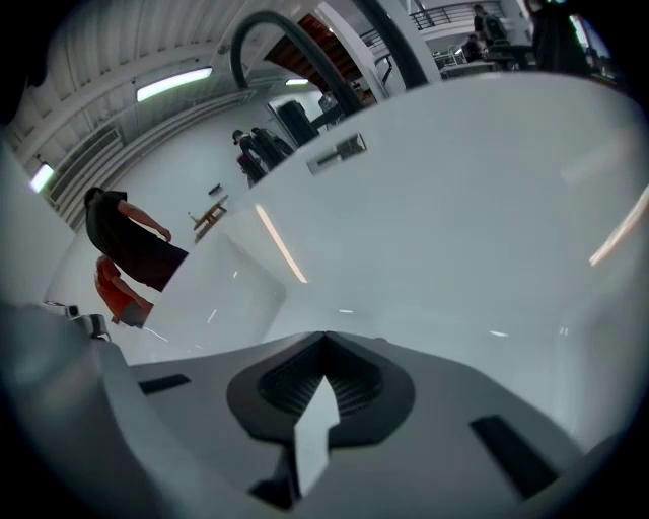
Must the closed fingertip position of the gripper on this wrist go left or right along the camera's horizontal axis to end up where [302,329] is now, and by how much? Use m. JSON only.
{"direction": "left", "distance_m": 0.084}

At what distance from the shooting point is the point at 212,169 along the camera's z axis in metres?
2.295

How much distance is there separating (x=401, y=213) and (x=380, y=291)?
0.748 ft

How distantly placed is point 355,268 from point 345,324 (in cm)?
23.2

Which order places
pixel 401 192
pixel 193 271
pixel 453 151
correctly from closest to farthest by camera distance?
pixel 453 151 → pixel 401 192 → pixel 193 271

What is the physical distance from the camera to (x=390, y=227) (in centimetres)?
26.1

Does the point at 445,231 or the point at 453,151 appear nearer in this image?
the point at 453,151

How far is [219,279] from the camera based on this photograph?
0.606 metres

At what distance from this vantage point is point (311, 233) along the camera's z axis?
376 mm

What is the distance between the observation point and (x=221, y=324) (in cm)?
56.2

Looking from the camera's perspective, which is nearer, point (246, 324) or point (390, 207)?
point (390, 207)

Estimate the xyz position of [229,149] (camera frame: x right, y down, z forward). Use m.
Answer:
(-1.988, -2.145, 2.503)

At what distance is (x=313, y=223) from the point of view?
348mm

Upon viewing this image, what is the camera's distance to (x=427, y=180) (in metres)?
0.178

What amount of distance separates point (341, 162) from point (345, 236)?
154mm

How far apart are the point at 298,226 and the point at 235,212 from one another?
0.962 feet

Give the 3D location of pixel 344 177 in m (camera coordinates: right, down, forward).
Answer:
(0.029, -0.124, 0.236)

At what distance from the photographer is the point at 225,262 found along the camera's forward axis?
0.634 m

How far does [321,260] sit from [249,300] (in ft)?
1.484

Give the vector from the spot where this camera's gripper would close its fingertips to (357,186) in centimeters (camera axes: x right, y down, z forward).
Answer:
(5.8, -16.3, 13.0)

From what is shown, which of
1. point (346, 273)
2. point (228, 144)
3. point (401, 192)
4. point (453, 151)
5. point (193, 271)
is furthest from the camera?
point (228, 144)

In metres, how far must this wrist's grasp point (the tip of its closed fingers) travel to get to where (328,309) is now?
0.474

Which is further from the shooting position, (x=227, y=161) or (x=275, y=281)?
(x=227, y=161)

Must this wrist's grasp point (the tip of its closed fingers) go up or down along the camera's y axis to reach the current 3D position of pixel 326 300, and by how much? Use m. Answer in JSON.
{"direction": "down", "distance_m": 0.124}

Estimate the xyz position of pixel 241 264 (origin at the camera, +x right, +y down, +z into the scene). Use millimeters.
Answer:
(-396, 49, 668)

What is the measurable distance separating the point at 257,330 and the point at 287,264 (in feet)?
1.203

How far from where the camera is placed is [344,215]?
0.958 feet
